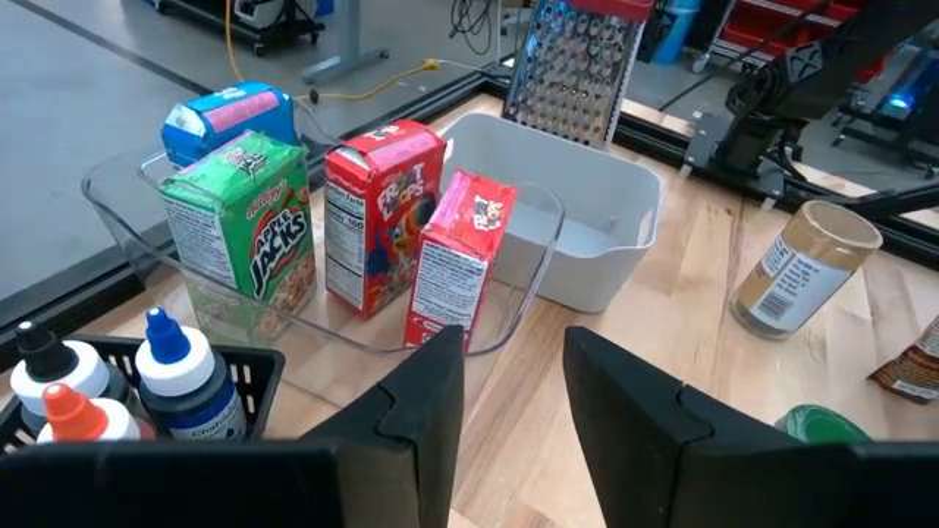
tool-frame planar gripper move to the red cap seen at (77, 417):
14.7 cm to the left, 4.8 cm down.
end effector advance needed to reach the red cap seen at (77, 417):
3.8 cm.
